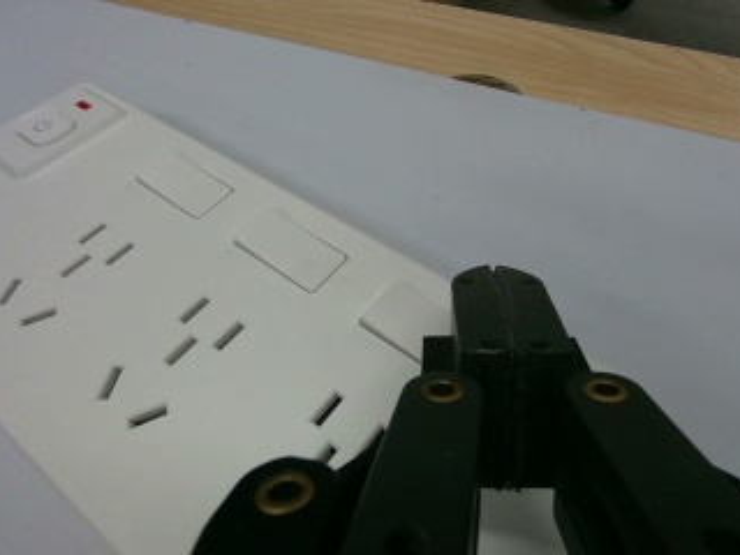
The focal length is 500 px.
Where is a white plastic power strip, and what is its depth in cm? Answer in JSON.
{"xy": [130, 336], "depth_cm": 11.7}
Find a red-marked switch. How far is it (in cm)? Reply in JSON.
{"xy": [45, 126], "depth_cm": 16.1}
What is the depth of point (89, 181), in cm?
14.8
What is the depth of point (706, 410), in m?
0.129
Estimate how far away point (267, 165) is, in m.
0.187
